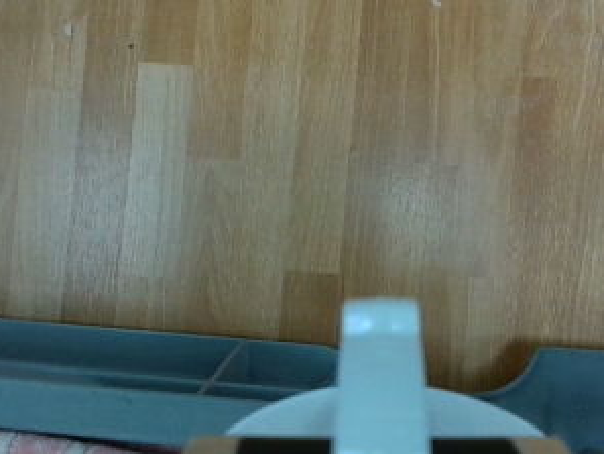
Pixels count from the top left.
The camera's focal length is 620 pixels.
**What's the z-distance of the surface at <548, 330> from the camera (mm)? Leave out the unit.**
300

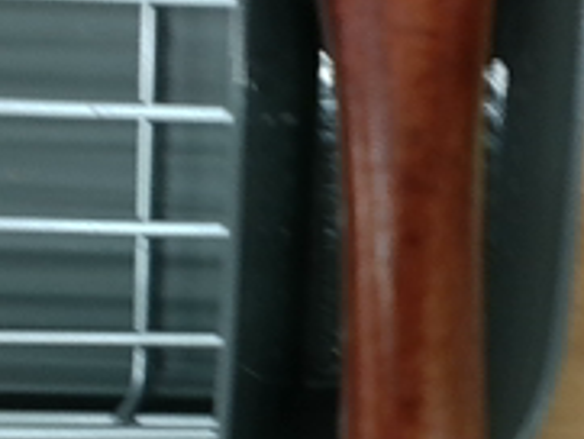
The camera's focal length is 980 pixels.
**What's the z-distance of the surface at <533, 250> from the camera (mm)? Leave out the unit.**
171

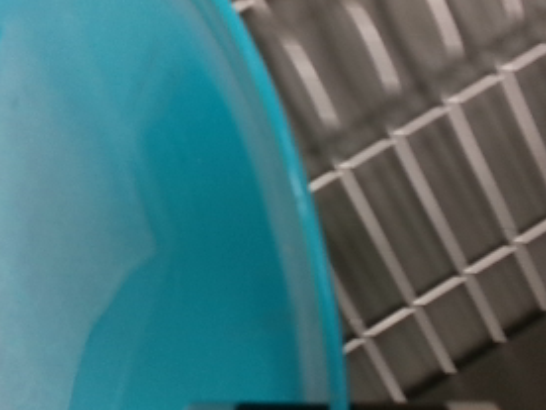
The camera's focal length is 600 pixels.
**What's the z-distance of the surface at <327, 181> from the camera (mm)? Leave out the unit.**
307

